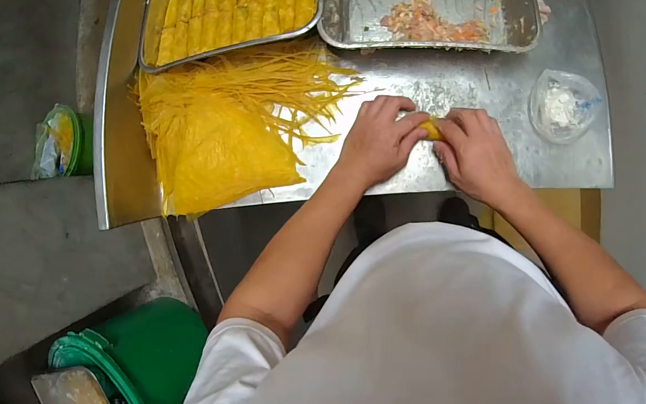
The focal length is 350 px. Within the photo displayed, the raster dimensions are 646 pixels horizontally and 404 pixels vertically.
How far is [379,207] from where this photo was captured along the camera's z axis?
4.494 feet

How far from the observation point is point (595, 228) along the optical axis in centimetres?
105.7

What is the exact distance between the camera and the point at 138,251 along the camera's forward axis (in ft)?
3.889

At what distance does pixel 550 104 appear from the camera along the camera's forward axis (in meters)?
0.461

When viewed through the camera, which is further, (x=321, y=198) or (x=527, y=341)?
(x=321, y=198)

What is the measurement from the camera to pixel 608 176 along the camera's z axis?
46.8 cm

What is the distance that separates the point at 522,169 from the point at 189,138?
1.844 ft

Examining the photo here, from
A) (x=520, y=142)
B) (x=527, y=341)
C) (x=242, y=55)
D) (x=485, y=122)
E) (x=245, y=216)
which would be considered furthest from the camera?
(x=245, y=216)

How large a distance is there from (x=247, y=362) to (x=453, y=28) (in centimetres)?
54.6

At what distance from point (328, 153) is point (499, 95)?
0.978 ft

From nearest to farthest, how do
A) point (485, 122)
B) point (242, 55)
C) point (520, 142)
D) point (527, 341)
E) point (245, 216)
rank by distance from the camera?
point (527, 341)
point (485, 122)
point (520, 142)
point (242, 55)
point (245, 216)

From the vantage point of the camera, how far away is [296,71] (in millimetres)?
535

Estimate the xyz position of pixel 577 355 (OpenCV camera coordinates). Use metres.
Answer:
(0.174, 0.103, 0.172)

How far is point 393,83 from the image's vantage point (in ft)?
1.716

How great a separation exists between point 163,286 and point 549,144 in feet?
4.409

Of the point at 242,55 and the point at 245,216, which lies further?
the point at 245,216

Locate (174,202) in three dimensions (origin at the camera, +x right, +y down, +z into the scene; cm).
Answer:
(-27.4, -0.7, 59.4)

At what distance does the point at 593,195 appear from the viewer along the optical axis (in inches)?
41.45

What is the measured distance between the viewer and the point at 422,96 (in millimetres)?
517

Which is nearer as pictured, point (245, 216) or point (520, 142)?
point (520, 142)

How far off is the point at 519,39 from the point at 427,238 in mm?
365

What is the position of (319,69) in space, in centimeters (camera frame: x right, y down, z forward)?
(-1.3, -21.9, 53.9)

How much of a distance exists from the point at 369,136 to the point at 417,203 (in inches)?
40.51
